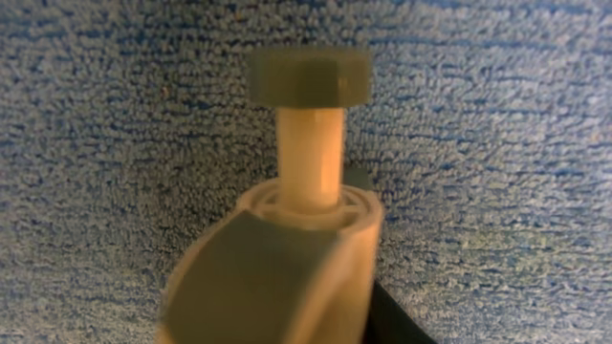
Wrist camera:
Looking at this photo, what's the depth of the blue cloth near 137,137?

The blue cloth near 137,137 has a depth from the camera of 7.9 cm.

Tell me the sideways distance I'd have to cover to line up with the blue cloth near 137,137.

To line the gripper up with the blue cloth near 137,137, it needs to move 4.2 cm to the left.

State the up/down offset of the blue cloth near 137,137 from the gripper's pointing line in the gripper's own frame.

In the wrist camera image, the vertical offset of the blue cloth near 137,137 from the gripper's pointing line is 4.8 cm up.

